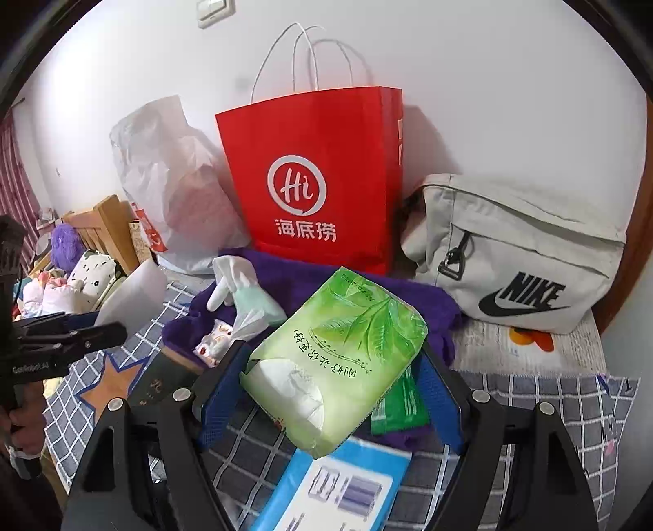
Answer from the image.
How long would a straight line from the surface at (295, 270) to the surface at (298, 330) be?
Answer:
The distance is about 27.9 centimetres.
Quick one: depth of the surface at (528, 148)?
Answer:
Estimated at 24.7 centimetres.
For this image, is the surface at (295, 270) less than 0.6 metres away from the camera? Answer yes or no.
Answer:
yes
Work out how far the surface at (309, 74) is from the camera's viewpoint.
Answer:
29.3 centimetres, roughly.
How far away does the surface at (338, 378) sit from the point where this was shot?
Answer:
Maybe 9.5 centimetres.
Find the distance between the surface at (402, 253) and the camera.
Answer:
Around 38.7 centimetres.
